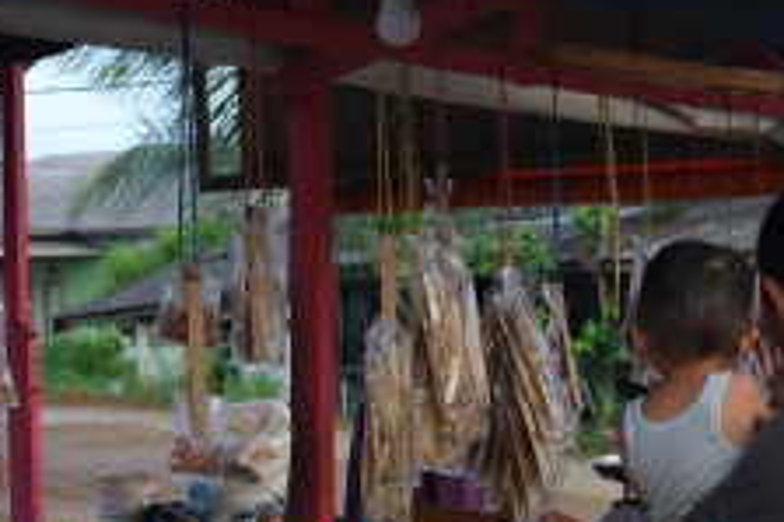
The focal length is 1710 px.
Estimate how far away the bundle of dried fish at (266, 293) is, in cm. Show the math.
Opposite edges: (262, 200), (262, 363)
Actual size ≈ 37.4 cm
Size in the image = 363 - 200 = 163 px
Depth = focal length * actual size / size in the image = 1710 * 37.4 / 163 = 392.4 cm
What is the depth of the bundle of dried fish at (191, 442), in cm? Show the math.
Opposite edges: (184, 393), (184, 476)
Actual size ≈ 19.0 cm
Size in the image = 476 - 393 = 83 px
Depth = focal length * actual size / size in the image = 1710 * 19.0 / 83 = 391.4 cm
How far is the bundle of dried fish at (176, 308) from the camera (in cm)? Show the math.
Opposite edges: (181, 267), (181, 343)
Actual size ≈ 17.2 cm
Size in the image = 343 - 267 = 76 px
Depth = focal length * actual size / size in the image = 1710 * 17.2 / 76 = 387.0 cm
